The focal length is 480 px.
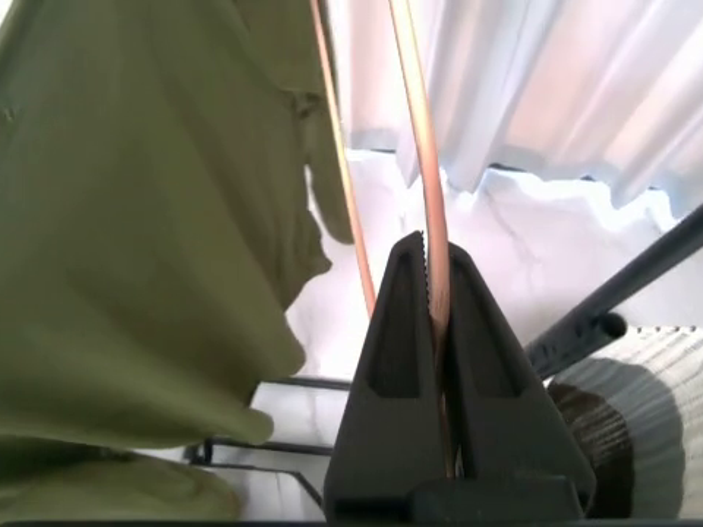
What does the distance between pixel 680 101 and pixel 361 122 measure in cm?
76.8

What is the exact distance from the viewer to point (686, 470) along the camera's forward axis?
2.401 feet

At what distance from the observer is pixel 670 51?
2.961 ft

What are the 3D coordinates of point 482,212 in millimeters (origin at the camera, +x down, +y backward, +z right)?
(-144, -1311, 373)

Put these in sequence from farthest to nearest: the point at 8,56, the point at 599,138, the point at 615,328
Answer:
the point at 599,138, the point at 615,328, the point at 8,56

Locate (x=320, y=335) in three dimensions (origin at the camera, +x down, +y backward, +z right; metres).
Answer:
(0.176, -1.156, -0.074)

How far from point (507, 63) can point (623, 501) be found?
89.8cm

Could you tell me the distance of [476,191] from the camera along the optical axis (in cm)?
133.7

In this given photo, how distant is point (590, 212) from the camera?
131.6 cm

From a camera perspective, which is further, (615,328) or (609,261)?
(609,261)

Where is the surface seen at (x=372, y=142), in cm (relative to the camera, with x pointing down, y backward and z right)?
(-34.4, -133.7, 6.3)

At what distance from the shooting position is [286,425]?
3.480 ft

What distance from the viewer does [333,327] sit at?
1.168 m

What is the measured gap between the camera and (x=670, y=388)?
0.815 metres

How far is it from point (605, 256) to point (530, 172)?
1.053 ft

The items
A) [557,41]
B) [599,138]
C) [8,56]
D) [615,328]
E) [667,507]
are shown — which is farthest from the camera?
[599,138]

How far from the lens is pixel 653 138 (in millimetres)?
1126

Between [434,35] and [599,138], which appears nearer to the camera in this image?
[434,35]

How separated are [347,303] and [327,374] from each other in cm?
18.3

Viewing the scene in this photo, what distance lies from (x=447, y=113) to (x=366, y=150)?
306mm

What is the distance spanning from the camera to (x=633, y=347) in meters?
0.777

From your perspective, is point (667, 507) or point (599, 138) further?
point (599, 138)

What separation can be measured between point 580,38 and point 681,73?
0.858 feet
